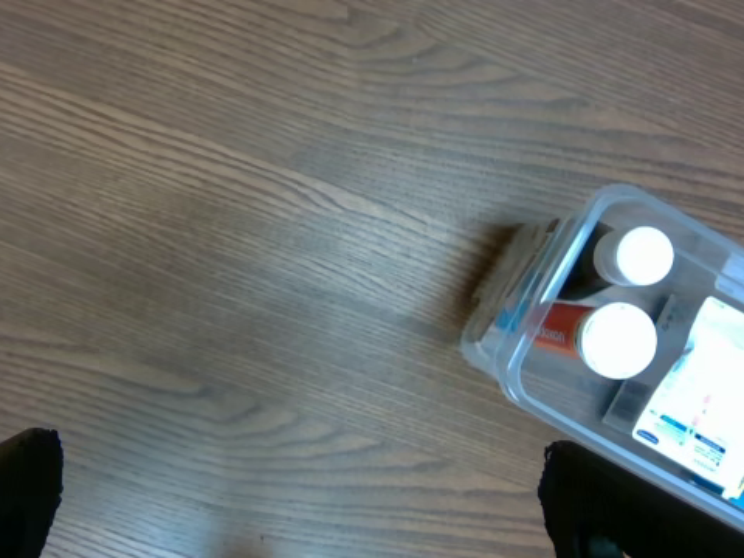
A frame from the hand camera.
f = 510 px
> In terms of depth, which comes first from the camera: the container at [723, 295] or the white cap at [616, 335]?
the white cap
> How wide is the white cap at [616, 335] where the fingers would close on it?
3.3 cm
